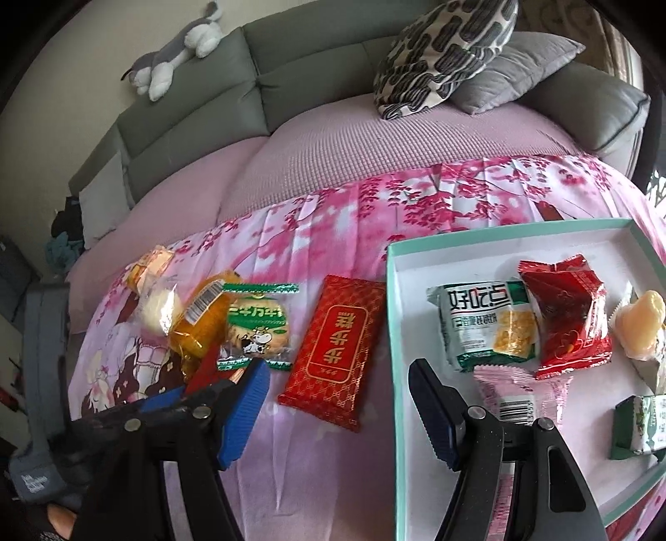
<question>depth from camera for the teal box seen at (500, 246)
In cm, please. Roughly is fine.</question>
<answer>18 centimetres</answer>
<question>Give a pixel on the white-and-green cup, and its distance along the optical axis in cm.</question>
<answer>Not found</answer>
